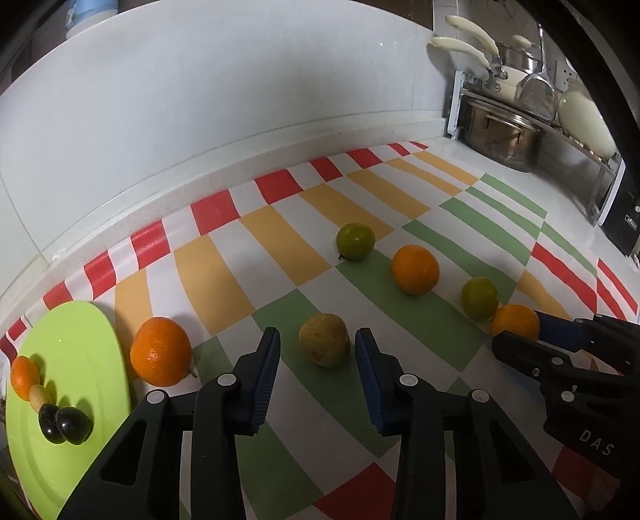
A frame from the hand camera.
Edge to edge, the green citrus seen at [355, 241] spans 29 millimeters.
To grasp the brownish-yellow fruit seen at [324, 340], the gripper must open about 28 millimeters.
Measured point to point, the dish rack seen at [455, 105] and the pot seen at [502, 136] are 120 millimeters apart.
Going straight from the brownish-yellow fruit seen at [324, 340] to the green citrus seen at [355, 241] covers 79 millimeters.
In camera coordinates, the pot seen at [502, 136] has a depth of 317 millimeters.
